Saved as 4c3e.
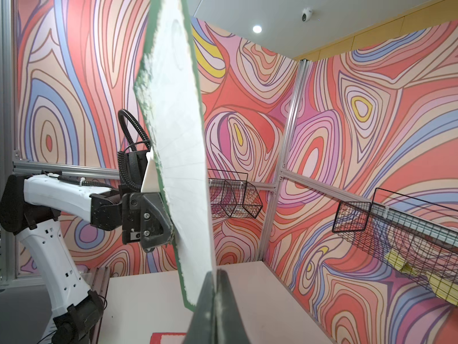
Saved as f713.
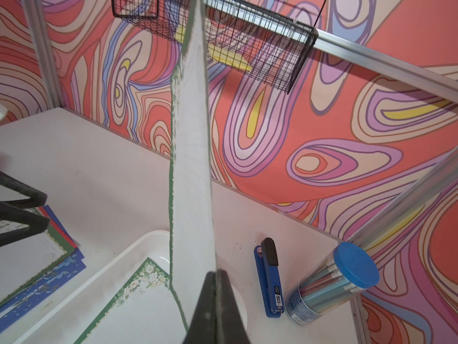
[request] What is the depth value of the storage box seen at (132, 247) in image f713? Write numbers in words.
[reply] Thirty-seven centimetres.
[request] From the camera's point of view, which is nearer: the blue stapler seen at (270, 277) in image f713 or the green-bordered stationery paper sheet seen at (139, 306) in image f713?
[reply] The green-bordered stationery paper sheet.
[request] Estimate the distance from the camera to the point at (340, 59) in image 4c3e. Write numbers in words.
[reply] Seventy-seven centimetres.
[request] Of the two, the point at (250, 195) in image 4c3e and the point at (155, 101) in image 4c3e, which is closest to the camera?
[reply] The point at (155, 101) in image 4c3e.
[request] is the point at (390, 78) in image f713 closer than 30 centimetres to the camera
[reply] No.
